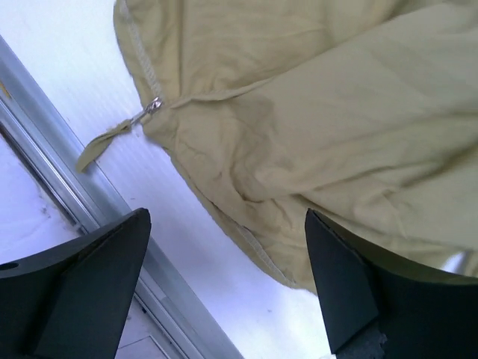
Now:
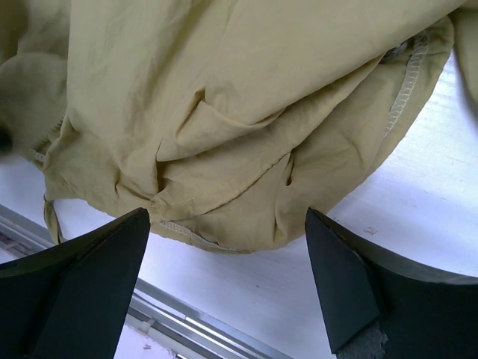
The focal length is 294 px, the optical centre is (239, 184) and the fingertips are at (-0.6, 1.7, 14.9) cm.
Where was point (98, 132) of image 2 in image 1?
[274, 136]
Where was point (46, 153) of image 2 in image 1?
[190, 97]
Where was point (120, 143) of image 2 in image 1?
[283, 159]
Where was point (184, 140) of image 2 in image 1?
[360, 213]
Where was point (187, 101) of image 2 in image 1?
[379, 190]
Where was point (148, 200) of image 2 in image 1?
[243, 199]
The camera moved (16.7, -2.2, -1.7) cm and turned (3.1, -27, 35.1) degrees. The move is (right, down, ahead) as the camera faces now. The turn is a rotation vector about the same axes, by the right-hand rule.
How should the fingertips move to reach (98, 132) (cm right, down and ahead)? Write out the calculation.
Same point in image 1: (274, 136)
Lens distortion: small
Corrected for the turn = (274, 136) rotated by (-3.1, 27, -35.1) degrees = (386, 87)
Disparity in x = 386 − 98 = 288 px
Pixels from centre = 386 − 239 = 147 px
Depth = (focal length × move right − pixels from centre × move ahead) / disparity = (294 × 16.7 − 147 × (-1.7)) / 288 = (4909.8 − (-249.9)) / 288 = 5159.7 / 288 = 17.9 cm
Right of the camera = (x − centre x) × depth / focal length = (98 − 239) × 17.9 / 294 = -8.6 cm
Down from the camera = (y − centre y) × depth / focal length = (132 − 184) × 17.9 / 294 = -3.2 cm
Offset = (right, down, depth) − fingertips = (-8.6, -3.2, 17.9) − (-0.6, 1.7, 14.9) = (-8.0, -4.9, 3.0) cm
Would the fingertips close on that exact spot? no
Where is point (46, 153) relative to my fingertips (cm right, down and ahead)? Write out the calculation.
Same point in image 1: (190, 97)
Lens distortion: small
Corrected for the turn = (190, 97) rotated by (-3.1, 27, -35.1) degrees = (286, 115)
Disparity in x = 286 − 46 = 240 px
Pixels from centre = 286 − 239 = 47 px
Depth = (focal length × move right − pixels from centre × move ahead) / disparity = (294 × 16.7 − 47 × (-1.7)) / 240 = (4909.8 − (-79.9)) / 240 = 4989.7 / 240 = 20.8 cm
Right of the camera = (x − centre x) × depth / focal length = (46 − 239) × 20.8 / 294 = -13.7 cm
Down from the camera = (y − centre y) × depth / focal length = (153 − 184) × 20.8 / 294 = -2.2 cm
Offset = (right, down, depth) − fingertips = (-13.7, -2.2, 20.8) − (-0.6, 1.7, 14.9) = (-13.1, -3.9, 5.9) cm
Would the fingertips close on that exact spot? no
